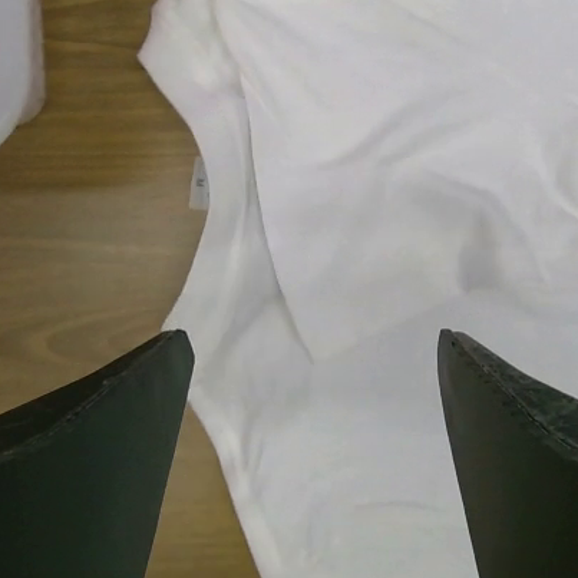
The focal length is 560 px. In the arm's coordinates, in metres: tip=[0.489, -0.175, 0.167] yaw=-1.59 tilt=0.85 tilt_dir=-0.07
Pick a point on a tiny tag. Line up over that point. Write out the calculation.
Tiny tag: at (200, 185)
Where the gripper would land: (307, 297)
Offset right in the image ≈ -0.056 m
Offset up in the image ≈ 0.060 m
Image right, in the arm's axes = (cos(yaw), sin(yaw)) = (cos(-1.59), sin(-1.59)) = (-0.019, -1.000)
Image up, in the arm's axes = (-sin(yaw), cos(yaw)) = (1.000, -0.019)
Move = offset right · image right + offset up · image up = -0.056 · (-0.019, -1.000) + 0.060 · (1.000, -0.019) = (0.061, 0.055) m
Goal = tip + move = (0.489, -0.175) + (0.061, 0.055) = (0.550, -0.120) m
Length of the move = √(0.061² + 0.055²) = 0.082 m
Lined up before the move (within 0.02 m)? 0.082 ≥ 0.02, so no
